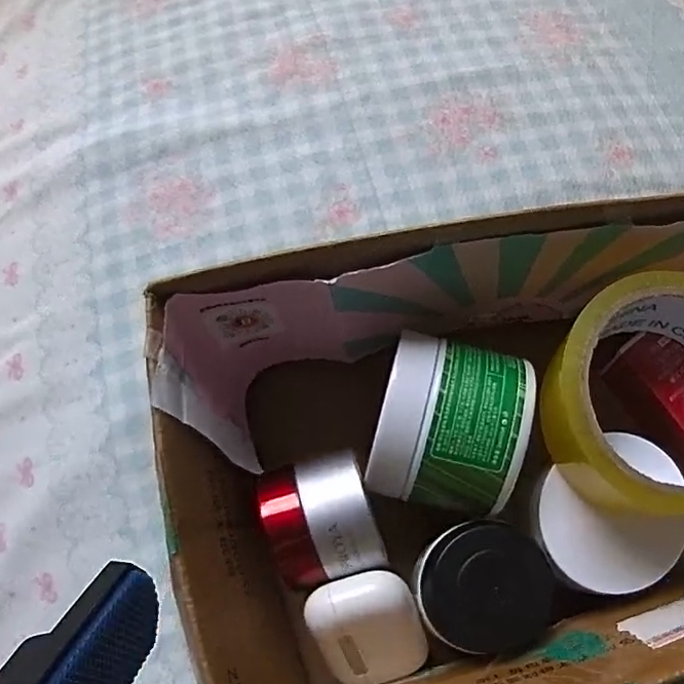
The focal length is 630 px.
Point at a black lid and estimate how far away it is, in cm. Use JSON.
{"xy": [483, 585], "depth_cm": 23.5}
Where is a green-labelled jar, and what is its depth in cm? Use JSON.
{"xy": [457, 426], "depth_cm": 23.0}
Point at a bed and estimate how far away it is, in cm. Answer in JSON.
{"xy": [426, 103], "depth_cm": 34.6}
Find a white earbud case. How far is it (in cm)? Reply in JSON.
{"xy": [365, 627], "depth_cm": 23.3}
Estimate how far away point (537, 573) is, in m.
0.238
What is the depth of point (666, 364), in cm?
26.5
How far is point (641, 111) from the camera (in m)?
0.352
